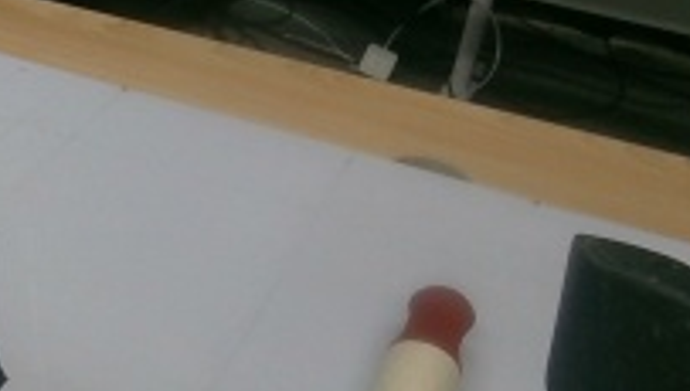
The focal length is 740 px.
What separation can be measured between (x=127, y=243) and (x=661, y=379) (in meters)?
0.227

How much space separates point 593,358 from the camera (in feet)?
0.314

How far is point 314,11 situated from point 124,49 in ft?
5.035

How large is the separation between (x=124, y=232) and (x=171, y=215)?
2.1cm

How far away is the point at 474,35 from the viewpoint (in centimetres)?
156.5

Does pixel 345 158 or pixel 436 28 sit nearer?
pixel 345 158

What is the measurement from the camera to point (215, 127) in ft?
1.138

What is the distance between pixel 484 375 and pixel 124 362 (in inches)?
4.73

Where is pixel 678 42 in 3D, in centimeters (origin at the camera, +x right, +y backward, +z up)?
(73.8, -185.8, 34.0)

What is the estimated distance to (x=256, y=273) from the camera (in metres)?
0.277

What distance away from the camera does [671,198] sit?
0.376m

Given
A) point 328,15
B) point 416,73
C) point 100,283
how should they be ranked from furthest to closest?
1. point 328,15
2. point 416,73
3. point 100,283

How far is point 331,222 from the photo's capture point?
0.305 metres

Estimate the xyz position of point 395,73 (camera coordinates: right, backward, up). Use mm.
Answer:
(104, -1705, 267)

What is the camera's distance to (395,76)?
1.691 metres

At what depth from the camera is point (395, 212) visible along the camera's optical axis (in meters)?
0.315

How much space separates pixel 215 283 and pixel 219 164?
7.3cm

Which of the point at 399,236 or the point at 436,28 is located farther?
the point at 436,28

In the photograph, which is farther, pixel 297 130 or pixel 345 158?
pixel 297 130

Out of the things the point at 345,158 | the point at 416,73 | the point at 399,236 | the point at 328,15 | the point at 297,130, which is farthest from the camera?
the point at 328,15

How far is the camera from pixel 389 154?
37.7 cm

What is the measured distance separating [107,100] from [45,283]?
126 millimetres

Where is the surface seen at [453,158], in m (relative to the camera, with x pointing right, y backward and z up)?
(0.051, -0.382, 0.018)
